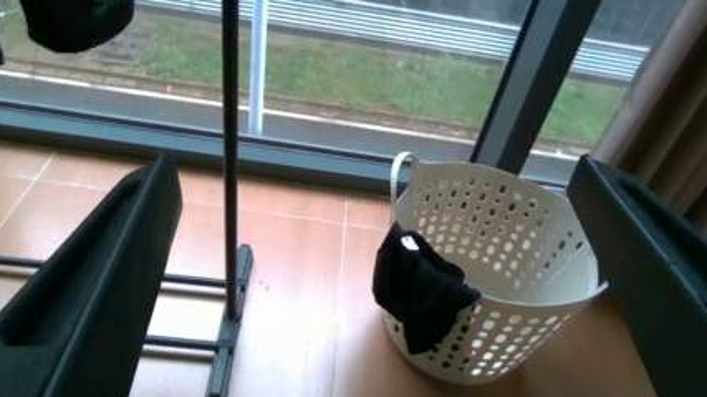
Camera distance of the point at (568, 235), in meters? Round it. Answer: Approximately 1.15 m.
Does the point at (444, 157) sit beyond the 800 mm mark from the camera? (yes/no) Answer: yes
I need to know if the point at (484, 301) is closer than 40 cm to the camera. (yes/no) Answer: no
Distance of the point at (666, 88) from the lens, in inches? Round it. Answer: It's 43 in away.
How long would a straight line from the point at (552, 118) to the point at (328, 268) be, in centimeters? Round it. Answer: Around 71 cm, point to point.
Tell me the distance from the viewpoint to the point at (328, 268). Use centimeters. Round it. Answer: It's about 131 cm away.
